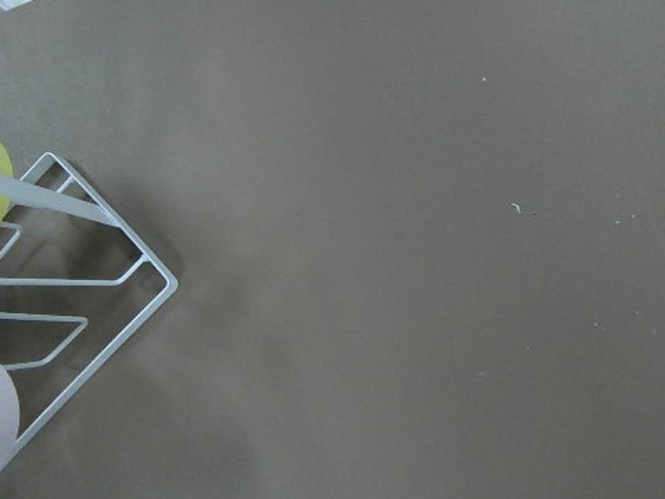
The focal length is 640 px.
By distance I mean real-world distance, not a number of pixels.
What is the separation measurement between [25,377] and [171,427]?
4.31 inches

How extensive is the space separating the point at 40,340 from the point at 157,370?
86 mm

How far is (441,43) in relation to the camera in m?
0.422

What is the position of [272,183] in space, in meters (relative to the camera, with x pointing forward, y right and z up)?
(0.433, -0.040, 0.044)

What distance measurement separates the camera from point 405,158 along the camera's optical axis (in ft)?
1.370

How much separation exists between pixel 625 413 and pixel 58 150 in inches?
16.28

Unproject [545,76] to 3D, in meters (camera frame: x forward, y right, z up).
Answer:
(0.406, 0.137, 0.111)

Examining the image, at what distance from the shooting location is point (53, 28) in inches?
18.80

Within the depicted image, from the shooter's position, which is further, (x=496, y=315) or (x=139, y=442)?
(x=139, y=442)

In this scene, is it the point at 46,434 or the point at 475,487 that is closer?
the point at 475,487

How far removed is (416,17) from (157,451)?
333 mm

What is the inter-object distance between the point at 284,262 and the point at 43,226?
17.5cm

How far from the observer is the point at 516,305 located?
0.394 m

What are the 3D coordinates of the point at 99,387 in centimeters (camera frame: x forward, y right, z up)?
(43.9, -15.5, -9.2)

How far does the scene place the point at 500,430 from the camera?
388 millimetres

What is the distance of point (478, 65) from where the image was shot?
0.415 meters

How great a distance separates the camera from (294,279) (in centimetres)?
42.3

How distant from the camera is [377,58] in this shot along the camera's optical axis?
0.429 metres

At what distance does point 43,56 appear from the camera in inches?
18.76

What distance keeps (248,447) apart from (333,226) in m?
0.150

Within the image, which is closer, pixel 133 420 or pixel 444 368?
pixel 444 368
